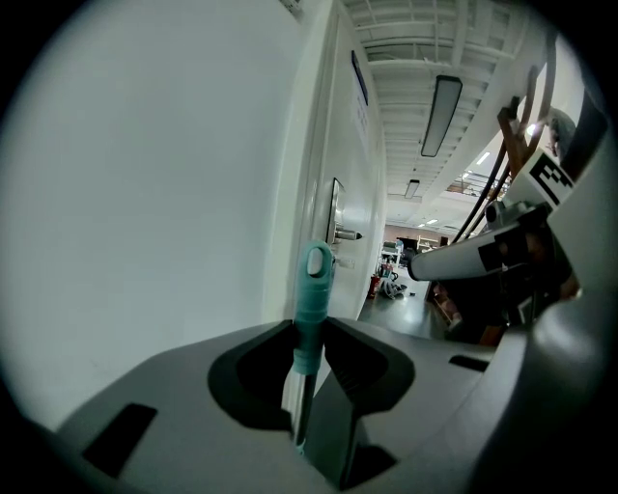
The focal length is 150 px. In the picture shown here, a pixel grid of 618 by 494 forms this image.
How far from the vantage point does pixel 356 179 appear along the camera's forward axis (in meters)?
0.502

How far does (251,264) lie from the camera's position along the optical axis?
0.159m

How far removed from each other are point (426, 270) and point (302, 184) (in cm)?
16.5

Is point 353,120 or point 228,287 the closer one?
point 228,287

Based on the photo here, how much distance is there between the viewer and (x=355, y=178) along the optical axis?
483 mm

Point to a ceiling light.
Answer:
(442,114)

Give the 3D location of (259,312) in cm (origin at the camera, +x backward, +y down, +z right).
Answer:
(-18.1, 8.7, -6.8)

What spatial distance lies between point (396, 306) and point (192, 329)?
2850mm

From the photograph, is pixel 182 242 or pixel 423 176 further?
pixel 423 176

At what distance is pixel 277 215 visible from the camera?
0.177 metres

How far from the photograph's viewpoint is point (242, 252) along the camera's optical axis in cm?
14.6

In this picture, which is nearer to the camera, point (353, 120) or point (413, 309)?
point (353, 120)

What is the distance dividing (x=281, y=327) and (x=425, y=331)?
2560 millimetres

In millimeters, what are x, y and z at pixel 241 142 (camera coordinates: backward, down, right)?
(-116, -104, -67)

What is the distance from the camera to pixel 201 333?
0.359 ft

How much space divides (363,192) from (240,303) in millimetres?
664

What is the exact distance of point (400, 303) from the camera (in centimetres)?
233.9

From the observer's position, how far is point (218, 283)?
12.5cm
